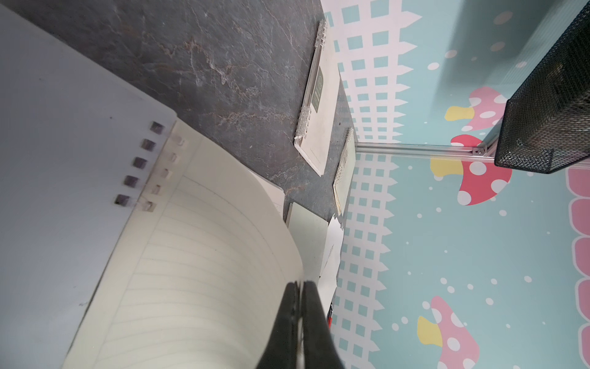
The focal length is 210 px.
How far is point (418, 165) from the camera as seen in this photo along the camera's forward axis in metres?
0.79

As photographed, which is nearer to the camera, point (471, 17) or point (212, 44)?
point (212, 44)

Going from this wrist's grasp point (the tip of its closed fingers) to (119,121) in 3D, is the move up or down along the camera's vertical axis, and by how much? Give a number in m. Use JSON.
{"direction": "up", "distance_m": 0.080}

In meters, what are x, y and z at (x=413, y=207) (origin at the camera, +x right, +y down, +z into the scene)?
(0.423, 0.095, 0.755)

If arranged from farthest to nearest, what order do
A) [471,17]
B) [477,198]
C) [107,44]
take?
[477,198], [471,17], [107,44]

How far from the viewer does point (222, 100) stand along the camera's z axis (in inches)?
6.81

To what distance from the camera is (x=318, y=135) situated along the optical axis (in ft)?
1.18

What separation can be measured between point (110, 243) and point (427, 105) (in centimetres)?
68.9

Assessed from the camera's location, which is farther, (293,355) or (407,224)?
(407,224)

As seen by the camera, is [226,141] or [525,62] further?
[525,62]

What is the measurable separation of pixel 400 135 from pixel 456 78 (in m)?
0.29

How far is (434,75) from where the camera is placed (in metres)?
0.47

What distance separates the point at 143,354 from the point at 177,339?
0.067ft

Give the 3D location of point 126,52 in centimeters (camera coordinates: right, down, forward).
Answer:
(-9.1, -6.3, 10.9)

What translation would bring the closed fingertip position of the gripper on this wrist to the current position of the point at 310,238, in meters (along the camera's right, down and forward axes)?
(0.024, 0.056, 0.298)

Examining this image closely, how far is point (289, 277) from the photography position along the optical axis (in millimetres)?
145

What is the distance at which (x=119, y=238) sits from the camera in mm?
115

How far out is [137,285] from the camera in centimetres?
12.6

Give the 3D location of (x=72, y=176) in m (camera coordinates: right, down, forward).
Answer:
(-0.106, -0.001, 0.097)

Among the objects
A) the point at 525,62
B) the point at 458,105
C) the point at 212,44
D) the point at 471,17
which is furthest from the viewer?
the point at 458,105

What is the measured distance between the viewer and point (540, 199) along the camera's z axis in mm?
629

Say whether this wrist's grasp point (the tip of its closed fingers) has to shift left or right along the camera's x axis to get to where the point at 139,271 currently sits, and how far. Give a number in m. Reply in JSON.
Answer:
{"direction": "left", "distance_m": 0.097}

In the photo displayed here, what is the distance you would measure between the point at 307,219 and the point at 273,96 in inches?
8.29

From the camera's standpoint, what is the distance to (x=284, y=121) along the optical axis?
27.2cm

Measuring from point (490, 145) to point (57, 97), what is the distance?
921 millimetres

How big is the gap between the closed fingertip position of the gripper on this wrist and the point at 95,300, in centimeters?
10.9

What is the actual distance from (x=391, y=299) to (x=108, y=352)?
78.5 centimetres
